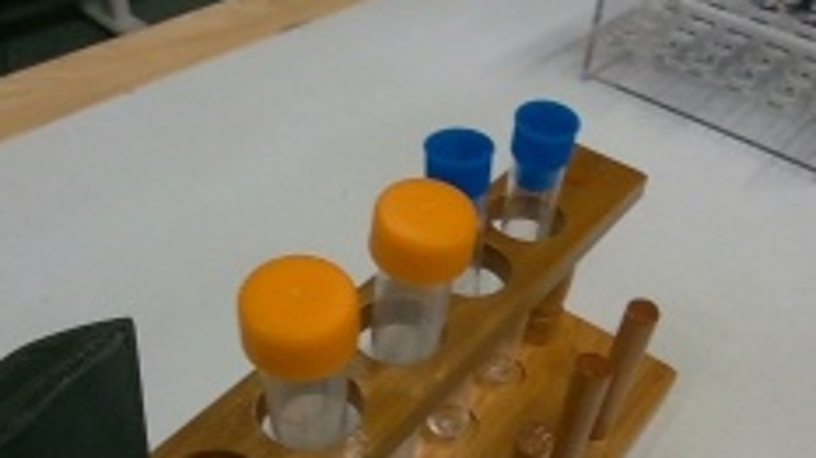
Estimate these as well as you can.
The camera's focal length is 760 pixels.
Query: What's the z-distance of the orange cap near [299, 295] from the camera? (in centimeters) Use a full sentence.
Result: The depth of the orange cap near [299, 295] is 13.0cm.
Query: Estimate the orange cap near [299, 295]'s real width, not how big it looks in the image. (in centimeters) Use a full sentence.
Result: A grasp on the orange cap near [299, 295] requires a jaw opening of about 2.0cm.
